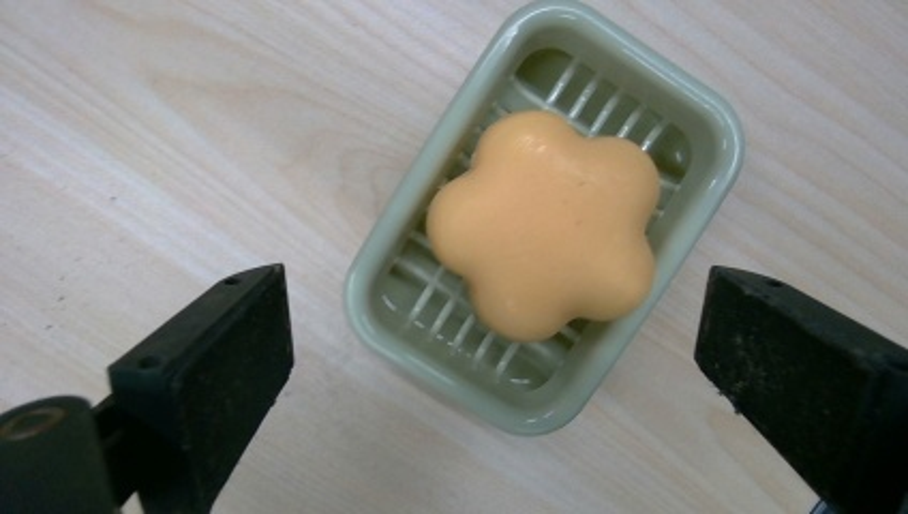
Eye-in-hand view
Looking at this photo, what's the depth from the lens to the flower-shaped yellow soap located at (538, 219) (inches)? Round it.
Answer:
It's roughly 5 inches from the lens.
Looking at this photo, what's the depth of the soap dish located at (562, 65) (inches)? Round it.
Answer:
It's roughly 6 inches from the lens.
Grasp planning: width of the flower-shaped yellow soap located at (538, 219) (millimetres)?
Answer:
Close to 58 millimetres.
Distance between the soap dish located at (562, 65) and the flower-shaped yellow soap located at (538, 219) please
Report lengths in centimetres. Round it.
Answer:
6 centimetres
